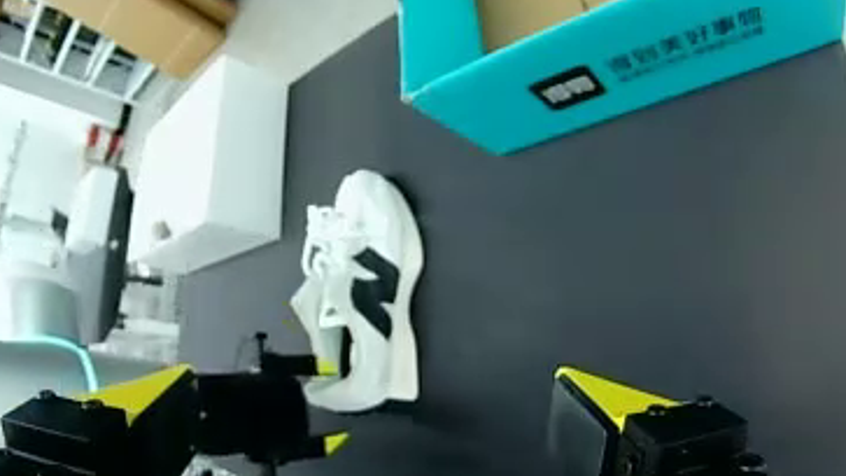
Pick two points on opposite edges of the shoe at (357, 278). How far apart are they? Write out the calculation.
Physical span: about 27.7 cm
Opposite edges: (353, 409), (361, 171)
Apparent span = sqrt((361 - 353)^2 + (409 - 171)^2) = 238 px
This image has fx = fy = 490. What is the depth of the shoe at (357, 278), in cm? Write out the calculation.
Depth = focal length * physical span / apparent span = 490 * 27.7 / 238 = 57.0 cm
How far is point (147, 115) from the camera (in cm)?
436.2
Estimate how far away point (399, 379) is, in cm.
51.6
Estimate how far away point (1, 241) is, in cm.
329.8
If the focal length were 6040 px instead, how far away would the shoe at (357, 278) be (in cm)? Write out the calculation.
Depth = focal length * physical span / apparent span = 6040 * 27.7 / 238 = 703.0 cm
